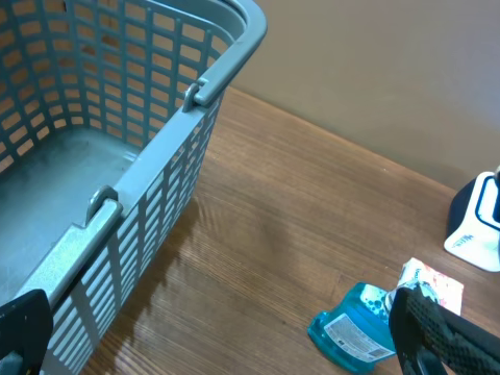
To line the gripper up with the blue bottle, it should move 131 mm right and 212 mm down.
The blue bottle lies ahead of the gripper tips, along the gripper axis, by 173 mm.
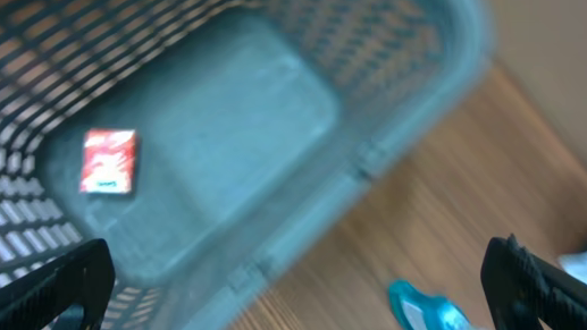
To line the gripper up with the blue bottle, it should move 137 mm right and 282 mm down.
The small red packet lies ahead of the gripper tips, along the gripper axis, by 291 mm.
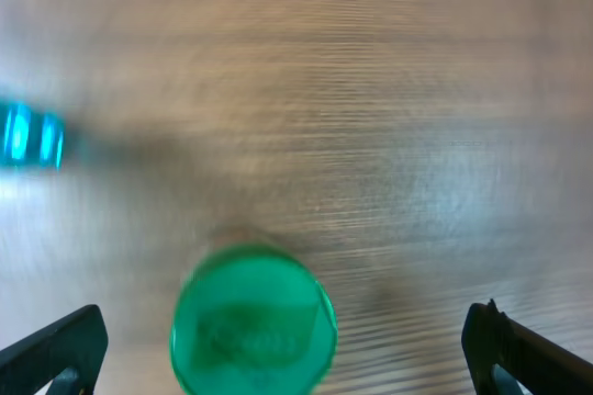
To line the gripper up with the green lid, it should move 12 mm left and 37 mm down.
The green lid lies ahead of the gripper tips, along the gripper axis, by 27 mm.
